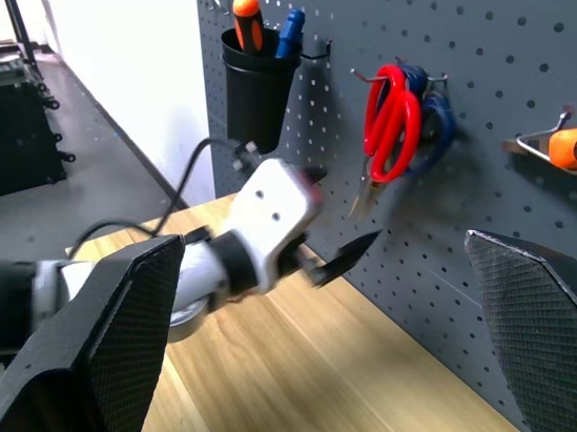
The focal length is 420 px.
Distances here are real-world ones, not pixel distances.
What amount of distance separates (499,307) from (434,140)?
28.3cm

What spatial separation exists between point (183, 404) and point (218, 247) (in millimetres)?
193

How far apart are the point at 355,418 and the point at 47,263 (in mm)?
300

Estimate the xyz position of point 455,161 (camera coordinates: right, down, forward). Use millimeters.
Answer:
(143, -47, 354)

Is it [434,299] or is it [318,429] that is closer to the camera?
[318,429]

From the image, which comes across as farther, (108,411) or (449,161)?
(449,161)

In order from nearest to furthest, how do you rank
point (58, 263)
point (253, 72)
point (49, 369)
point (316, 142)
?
point (49, 369)
point (58, 263)
point (253, 72)
point (316, 142)

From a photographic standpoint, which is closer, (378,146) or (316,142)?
(378,146)

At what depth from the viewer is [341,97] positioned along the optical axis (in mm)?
454

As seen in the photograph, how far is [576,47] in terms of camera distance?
0.259 metres

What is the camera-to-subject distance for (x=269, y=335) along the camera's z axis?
47.2 cm

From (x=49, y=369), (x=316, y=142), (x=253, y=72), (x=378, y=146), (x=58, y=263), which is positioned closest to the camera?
(x=49, y=369)

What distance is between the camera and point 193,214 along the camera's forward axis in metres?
0.654

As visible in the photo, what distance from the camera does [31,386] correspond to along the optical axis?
0.055 m

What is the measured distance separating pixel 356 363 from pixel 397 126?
0.255 m

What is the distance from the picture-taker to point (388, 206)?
452 mm

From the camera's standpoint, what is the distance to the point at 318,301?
0.514 meters

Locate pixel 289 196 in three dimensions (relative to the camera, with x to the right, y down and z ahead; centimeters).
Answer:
(0.0, -1.4, 28.0)

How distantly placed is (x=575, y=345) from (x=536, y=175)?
278mm

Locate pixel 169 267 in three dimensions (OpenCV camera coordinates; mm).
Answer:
(-27, 12, 93)

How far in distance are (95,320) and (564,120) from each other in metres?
0.313

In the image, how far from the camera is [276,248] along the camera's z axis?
29.6cm

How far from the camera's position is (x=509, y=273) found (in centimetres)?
8.5
